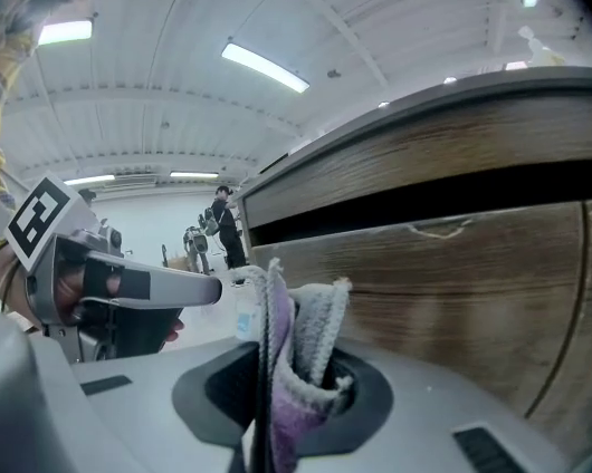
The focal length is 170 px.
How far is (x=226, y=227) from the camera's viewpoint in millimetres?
2263

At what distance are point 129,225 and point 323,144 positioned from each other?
4917 millimetres

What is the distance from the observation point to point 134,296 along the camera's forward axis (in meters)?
0.09

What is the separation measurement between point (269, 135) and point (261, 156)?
2.928ft

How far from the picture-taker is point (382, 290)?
5.48 inches

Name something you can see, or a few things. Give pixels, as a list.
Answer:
- purple-and-grey towelling cloth (309, 319)

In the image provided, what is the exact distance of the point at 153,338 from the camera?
0.11 meters

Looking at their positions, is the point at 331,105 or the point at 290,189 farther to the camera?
the point at 331,105

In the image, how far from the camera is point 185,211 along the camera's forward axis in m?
3.97

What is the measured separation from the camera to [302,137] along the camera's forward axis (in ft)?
10.82

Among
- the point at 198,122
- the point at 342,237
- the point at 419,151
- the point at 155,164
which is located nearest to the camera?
the point at 419,151

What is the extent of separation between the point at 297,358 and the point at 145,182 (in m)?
4.81

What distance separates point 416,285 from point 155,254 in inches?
190.33

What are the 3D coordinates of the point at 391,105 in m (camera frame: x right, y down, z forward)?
(0.074, -0.101, 0.104)

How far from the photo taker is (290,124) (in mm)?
3123

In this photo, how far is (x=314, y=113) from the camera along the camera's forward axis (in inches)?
113.27

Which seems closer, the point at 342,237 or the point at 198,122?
the point at 342,237

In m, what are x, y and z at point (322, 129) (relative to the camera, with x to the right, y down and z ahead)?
(0.522, -2.069, 3.000)
